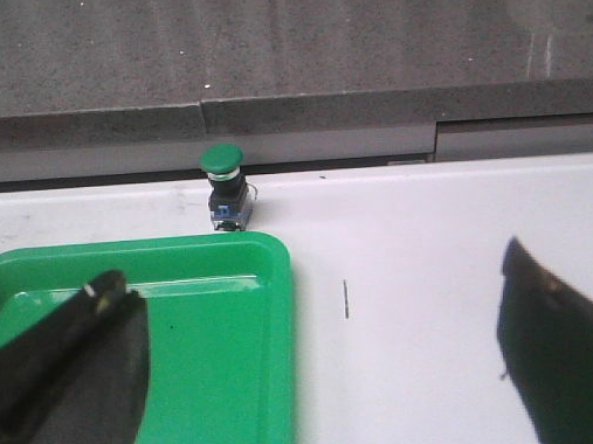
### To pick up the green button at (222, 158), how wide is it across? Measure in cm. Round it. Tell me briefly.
Somewhere near 4 centimeters.

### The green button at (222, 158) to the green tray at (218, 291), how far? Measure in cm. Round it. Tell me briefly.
Close to 11 centimeters.

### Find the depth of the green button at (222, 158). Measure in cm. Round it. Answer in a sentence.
It's 49 centimeters away.

